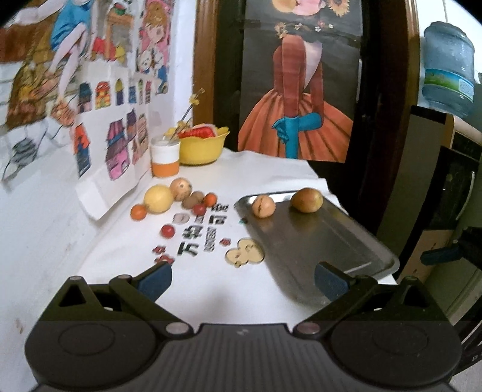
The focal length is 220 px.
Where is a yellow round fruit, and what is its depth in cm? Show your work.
Location: (158, 197)
Endpoints: (152, 186), (163, 212)
Size in the image = √((163 − 152)² + (212 − 186)²) = 28 px
Real size ≈ 5.5 cm
Distance = focal length × real size ÷ size in the image = 220 × 5.5 ÷ 28 = 43.2 cm
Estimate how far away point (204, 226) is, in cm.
40.9
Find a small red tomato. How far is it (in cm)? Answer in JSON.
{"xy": [168, 230], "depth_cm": 36.1}
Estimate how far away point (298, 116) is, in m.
1.011
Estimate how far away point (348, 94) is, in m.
0.956
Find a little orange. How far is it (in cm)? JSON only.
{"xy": [210, 199], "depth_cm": 45.9}
